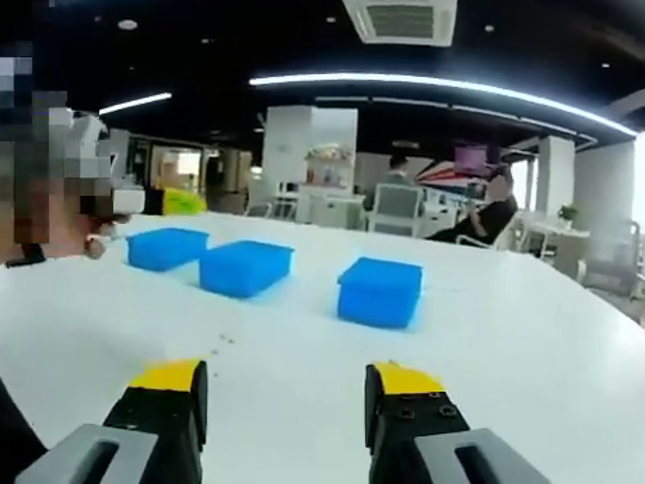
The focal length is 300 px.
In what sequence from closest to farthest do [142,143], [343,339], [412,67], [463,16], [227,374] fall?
[227,374] → [343,339] → [463,16] → [412,67] → [142,143]

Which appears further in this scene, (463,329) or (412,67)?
(412,67)

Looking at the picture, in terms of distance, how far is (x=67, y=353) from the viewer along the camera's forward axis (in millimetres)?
213

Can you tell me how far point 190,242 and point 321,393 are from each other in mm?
465

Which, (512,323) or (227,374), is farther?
(512,323)

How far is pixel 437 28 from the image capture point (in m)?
2.003

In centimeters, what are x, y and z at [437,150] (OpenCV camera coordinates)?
(209.5, -159.9, 482.2)

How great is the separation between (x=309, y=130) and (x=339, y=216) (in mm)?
1772

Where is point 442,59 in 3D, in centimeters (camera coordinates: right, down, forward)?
(149.0, -209.3, 276.7)

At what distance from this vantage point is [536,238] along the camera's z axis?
3753 mm

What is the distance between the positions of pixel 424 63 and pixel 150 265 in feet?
12.021

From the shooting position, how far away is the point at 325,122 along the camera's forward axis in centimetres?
427.2

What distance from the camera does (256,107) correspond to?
173.31 inches

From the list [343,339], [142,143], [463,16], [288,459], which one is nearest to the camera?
[288,459]

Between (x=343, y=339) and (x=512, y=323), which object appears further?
(x=512, y=323)

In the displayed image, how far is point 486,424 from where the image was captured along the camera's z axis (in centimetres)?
20.3

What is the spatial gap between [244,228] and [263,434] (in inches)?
34.98

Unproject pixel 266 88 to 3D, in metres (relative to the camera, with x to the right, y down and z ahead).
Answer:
(-0.834, -2.416, 4.126)

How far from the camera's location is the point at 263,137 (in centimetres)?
450.1

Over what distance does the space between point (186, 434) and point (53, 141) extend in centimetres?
26.8

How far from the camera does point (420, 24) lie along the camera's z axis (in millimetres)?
1996

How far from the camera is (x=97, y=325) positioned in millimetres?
283

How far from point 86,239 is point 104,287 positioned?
0.690 ft
